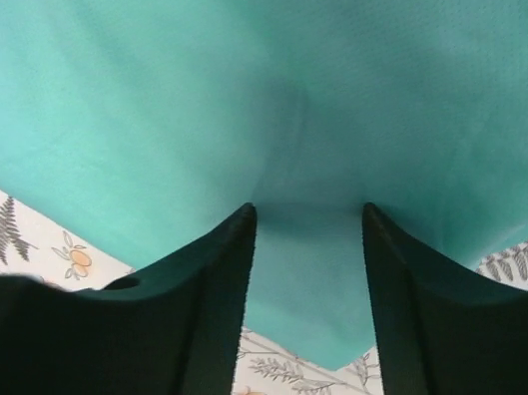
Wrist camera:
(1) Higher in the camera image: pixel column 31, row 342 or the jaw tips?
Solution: the jaw tips
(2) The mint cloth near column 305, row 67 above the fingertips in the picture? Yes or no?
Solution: yes
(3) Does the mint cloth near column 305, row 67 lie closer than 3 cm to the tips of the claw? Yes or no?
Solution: no
